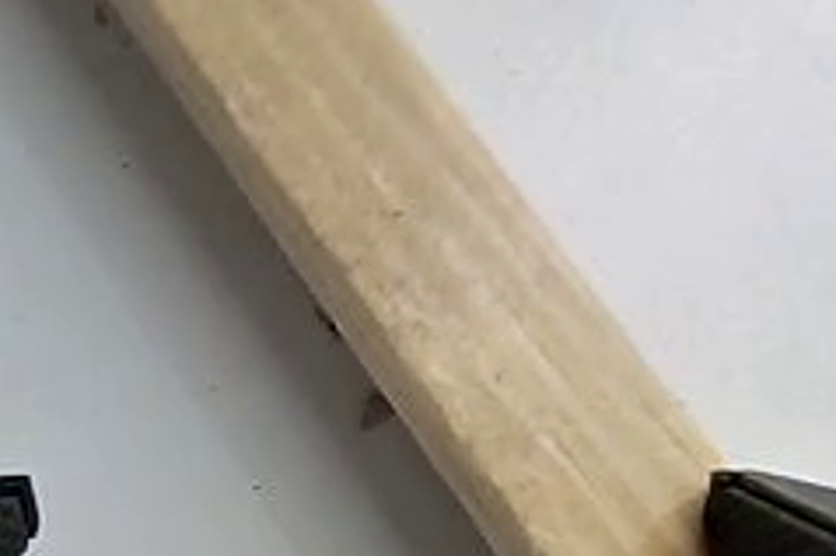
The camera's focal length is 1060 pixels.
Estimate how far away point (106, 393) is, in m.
0.130
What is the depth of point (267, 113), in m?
0.110
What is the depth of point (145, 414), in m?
0.129
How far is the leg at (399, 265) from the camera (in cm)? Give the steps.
Real size ~ 2.3 cm
Endpoints: (329, 316), (512, 186)
Size in pixels = sqrt((512 - 329)**2 + (316 - 186)**2) = 224 px
Depth = focal length * real size / size in pixels = 1060 * 2.3 / 224 = 10.9 cm
